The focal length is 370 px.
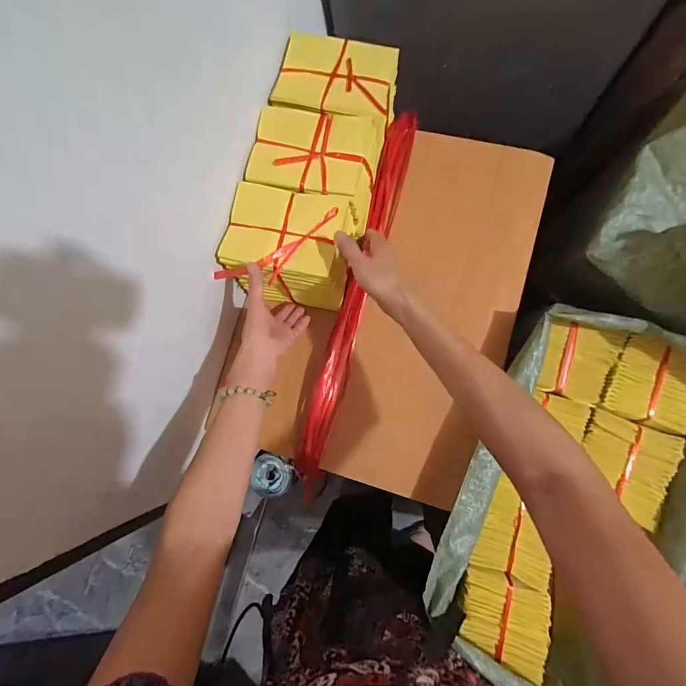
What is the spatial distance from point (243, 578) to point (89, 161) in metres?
1.365

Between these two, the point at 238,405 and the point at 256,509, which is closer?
the point at 238,405

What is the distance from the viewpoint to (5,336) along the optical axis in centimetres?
30.5

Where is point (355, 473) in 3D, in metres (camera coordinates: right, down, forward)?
(0.019, 0.207, 0.591)

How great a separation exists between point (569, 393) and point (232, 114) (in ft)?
2.076

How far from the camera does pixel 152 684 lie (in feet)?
0.772

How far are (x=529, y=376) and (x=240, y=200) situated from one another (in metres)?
0.474

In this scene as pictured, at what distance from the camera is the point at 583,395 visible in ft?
1.850

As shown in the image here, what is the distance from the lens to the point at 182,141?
0.468 meters

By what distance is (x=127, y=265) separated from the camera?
428 mm

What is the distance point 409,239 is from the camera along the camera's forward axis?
0.635 metres

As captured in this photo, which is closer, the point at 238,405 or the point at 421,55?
the point at 238,405

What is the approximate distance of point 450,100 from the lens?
29.62 inches

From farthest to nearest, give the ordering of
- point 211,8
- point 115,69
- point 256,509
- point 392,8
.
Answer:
point 256,509 > point 392,8 > point 211,8 > point 115,69

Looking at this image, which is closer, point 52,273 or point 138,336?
point 52,273

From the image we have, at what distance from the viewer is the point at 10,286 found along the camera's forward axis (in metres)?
0.295

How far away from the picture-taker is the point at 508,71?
688 millimetres

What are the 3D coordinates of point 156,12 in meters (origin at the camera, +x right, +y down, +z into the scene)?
(-0.200, -0.354, 0.401)

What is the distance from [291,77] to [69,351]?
0.471 meters

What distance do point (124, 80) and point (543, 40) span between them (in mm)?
667

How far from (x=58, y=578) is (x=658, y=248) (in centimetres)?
210.9

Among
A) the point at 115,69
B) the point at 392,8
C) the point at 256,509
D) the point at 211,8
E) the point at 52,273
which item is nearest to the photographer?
the point at 52,273

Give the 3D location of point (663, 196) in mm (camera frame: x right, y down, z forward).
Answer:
(481, -219, 561)
